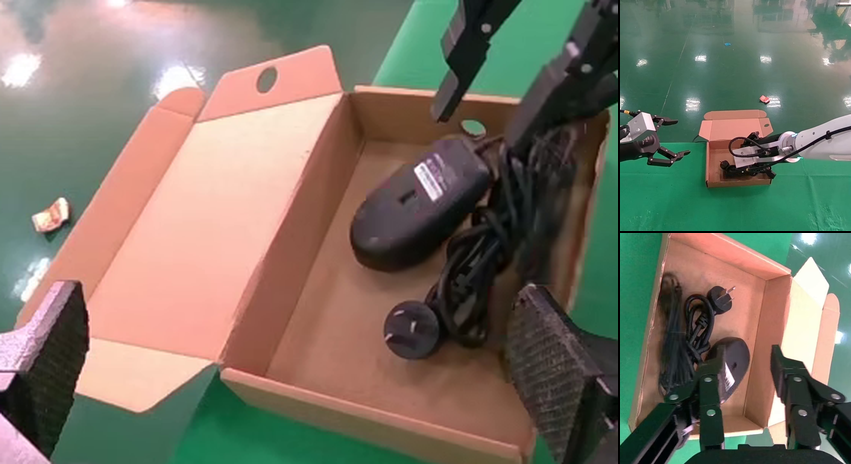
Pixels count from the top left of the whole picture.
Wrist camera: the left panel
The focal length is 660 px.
Tell me how far into the scene the black mouse near (x=417, y=199) sits, measured from the camera. Answer: Maybe 41.9 centimeters.
Set the gripper width for the black mouse near (x=417, y=199): how wide is it? Answer: About 5.4 centimeters, judging by the image.
narrower than 5 centimeters, the round plug near (x=414, y=329)? Write 1 for yes and 0 for no. Answer: 1
